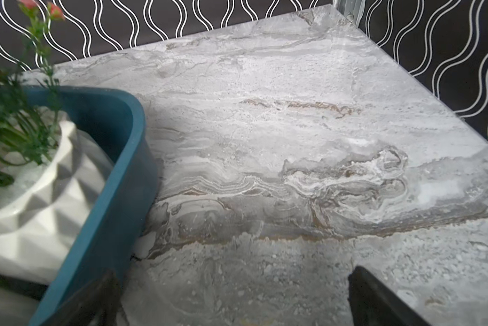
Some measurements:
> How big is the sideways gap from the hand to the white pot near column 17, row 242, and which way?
left by 11.4 centimeters
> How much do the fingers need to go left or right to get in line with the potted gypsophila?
left by 13.7 centimeters
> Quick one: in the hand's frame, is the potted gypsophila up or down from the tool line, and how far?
up by 1.4 centimeters
